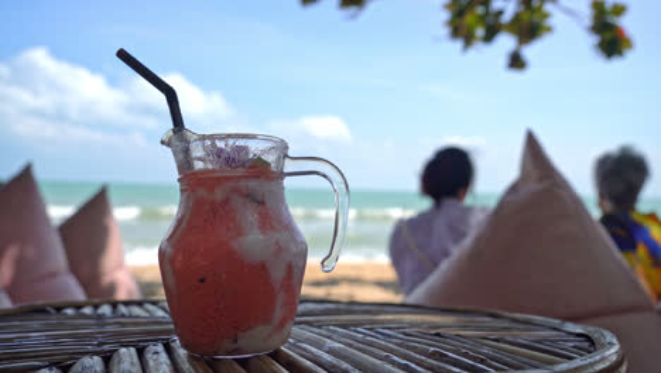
How far back is the point at (492, 236) relative to the black drinking straw at (157, 85), as seen by the camera in cm? Leave out the unit. -> 18.7
From where this photo was taken, how far away is the glass pitcher in cm? Leave out the unit. -> 49.4
Please estimate how far the glass pitcher at (237, 242) lies from the black drinking straw at (157, 85). Report lengths in cm. Leave out the unit. -> 13.4
distance camera the point at (261, 194)
Report lengths in cm. Leave out the unit. -> 51.0
does the point at (634, 291) sit further than 160 centimetres away from the lens
Yes or no? -> No
